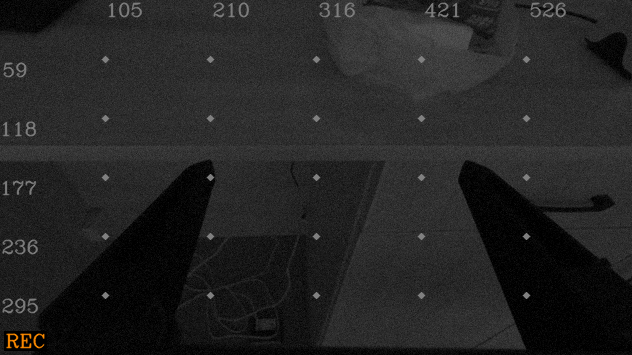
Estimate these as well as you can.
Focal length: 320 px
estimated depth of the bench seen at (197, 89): 0.319 meters
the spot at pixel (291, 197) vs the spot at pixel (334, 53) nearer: the spot at pixel (334, 53)
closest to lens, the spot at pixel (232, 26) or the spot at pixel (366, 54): the spot at pixel (366, 54)
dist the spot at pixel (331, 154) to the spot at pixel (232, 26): 0.262 meters
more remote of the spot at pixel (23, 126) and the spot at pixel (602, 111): the spot at pixel (602, 111)
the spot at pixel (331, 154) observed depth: 0.278 meters
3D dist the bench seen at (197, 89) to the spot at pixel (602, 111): 0.428 meters
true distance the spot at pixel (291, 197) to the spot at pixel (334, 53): 0.755 meters
